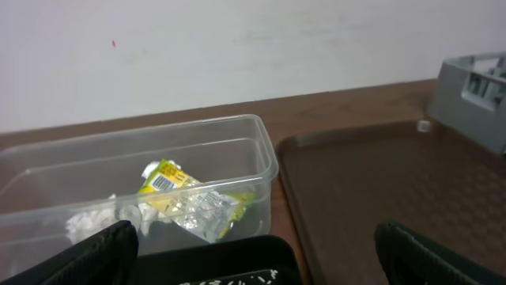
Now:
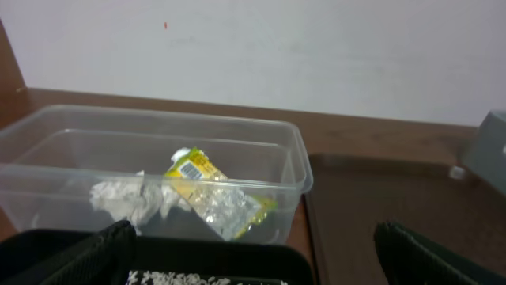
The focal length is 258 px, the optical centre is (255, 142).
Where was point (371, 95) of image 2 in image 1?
[333, 68]
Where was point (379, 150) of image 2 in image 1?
[350, 119]
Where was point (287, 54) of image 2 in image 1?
[242, 45]
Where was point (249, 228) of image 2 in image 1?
[231, 225]
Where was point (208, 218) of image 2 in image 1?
[188, 225]
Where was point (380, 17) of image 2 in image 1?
out of view
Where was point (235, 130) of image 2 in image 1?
[201, 132]
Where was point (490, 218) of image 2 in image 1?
[459, 161]
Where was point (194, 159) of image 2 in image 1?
[164, 171]
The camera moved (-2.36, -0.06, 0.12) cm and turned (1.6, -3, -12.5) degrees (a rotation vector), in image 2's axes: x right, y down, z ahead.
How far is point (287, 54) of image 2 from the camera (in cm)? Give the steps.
Match in image 1: (242, 45)
Lens distortion: small
Corrected for the turn = (242, 45) rotated by (-1.6, 3, 12.5) degrees = (276, 54)
Disparity in x = 276 - 287 = -11 px
Pixels from centre = 276 - 255 = 21 px
Depth = (focal length · move right - pixels from centre · move ahead) / disparity = (258 · (-2.36) - 21 · 0.12) / (-11) = (-608.88 - 2.52) / (-11) = -611.4 / (-11) = 55.6 cm
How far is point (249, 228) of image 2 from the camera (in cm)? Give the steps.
Match in image 1: (231, 225)
Lens distortion: small
Corrected for the turn = (231, 225) rotated by (-1.6, 3, 12.5) degrees = (226, 227)
Disparity in x = 226 - 249 = -23 px
Pixels from centre = 226 - 255 = -29 px
Depth = (focal length · move right - pixels from centre · move ahead) / disparity = (258 · (-2.36) - (-29) · 0.12) / (-23) = (-608.88 - (-3.48)) / (-23) = -605.4 / (-23) = 26.3 cm
